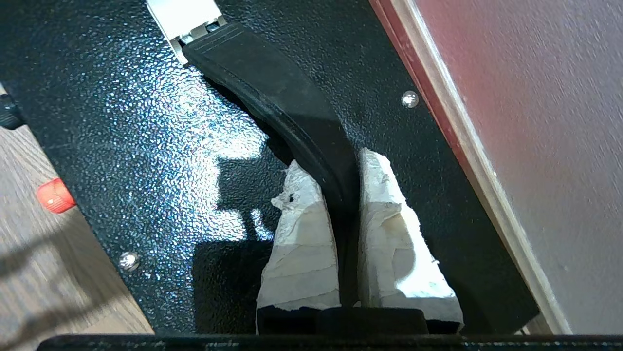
<question>From this vantage point, how far off is the spot at (97, 272)? Use a full sentence.</question>
<answer>From the viewpoint of this photo, the spot at (97, 272) is 426 mm away.</answer>
<question>I want to know how far the spot at (44, 254) is from the camera. Use a full sentence.</question>
<answer>Seen from the camera, the spot at (44, 254) lies at a depth of 419 mm.</answer>
<question>What distance is the spot at (49, 244) from the camera at? Use a full sentence.</question>
<answer>From where the picture was taken, the spot at (49, 244) is about 420 mm away.</answer>
